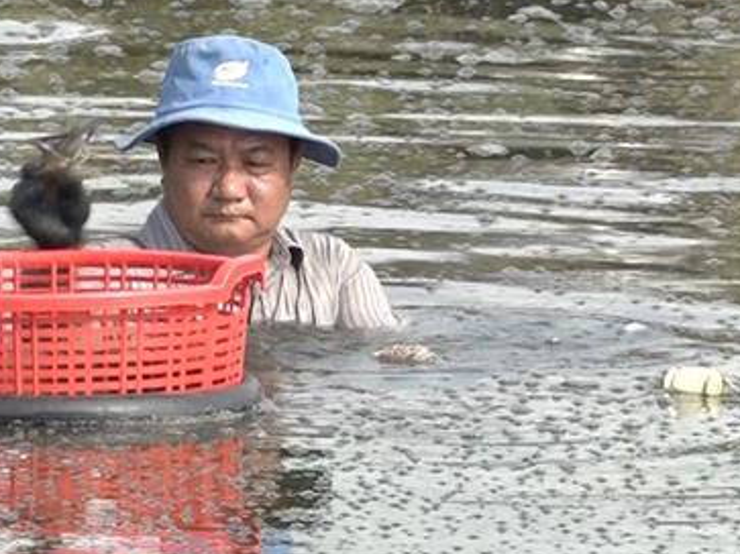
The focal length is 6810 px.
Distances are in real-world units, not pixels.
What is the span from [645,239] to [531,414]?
3702mm

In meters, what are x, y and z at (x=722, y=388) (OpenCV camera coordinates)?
(0.77, 0.24, 14.79)

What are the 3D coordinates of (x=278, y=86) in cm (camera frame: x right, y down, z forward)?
(-20, -42, 1501)

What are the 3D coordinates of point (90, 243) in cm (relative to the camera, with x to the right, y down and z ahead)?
(-71, -9, 1726)

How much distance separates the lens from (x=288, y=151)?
50.4 feet

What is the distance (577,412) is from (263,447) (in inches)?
39.7

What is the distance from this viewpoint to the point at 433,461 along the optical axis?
44.3 ft

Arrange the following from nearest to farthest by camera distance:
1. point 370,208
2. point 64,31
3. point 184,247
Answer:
point 184,247 → point 370,208 → point 64,31

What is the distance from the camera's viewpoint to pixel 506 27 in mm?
23618

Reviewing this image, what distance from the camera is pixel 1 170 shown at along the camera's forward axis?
19.1 meters

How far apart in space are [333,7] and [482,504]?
11092 mm

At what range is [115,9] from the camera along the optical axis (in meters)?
23.6

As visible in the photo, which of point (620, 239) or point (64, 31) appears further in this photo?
point (64, 31)

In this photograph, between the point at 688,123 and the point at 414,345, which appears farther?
the point at 688,123

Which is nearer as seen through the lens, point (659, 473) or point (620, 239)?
point (659, 473)

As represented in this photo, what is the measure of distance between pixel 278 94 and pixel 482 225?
340cm

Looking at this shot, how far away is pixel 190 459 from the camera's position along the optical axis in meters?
13.3

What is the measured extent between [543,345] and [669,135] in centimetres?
489

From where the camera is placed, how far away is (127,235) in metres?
17.8

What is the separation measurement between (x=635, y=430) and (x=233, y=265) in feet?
3.40

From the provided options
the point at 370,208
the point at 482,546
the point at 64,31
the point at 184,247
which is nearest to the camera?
the point at 482,546

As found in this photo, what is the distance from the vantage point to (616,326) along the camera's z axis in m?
16.1

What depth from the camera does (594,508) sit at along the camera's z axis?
12.8m
